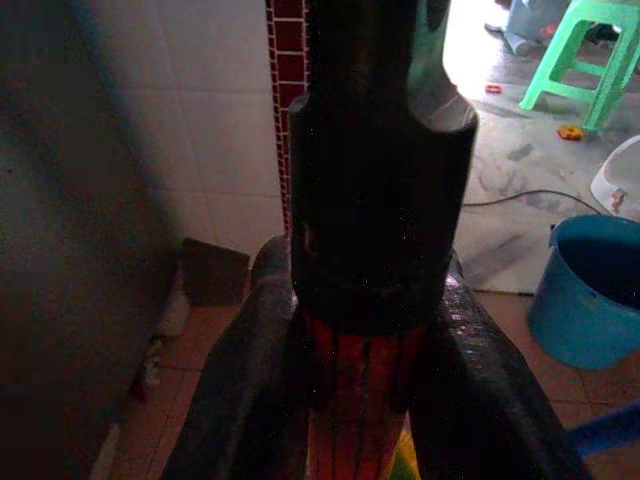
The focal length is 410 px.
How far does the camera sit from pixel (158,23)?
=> 64 cm.
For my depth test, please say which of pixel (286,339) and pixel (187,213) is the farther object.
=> Pixel (187,213).
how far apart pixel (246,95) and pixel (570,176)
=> 113 cm.
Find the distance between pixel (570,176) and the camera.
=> 133 cm.
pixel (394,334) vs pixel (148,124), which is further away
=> Pixel (148,124).
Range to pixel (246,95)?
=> 71 cm.
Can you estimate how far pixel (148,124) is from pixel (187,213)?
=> 23 cm.
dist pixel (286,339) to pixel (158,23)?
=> 73 cm.
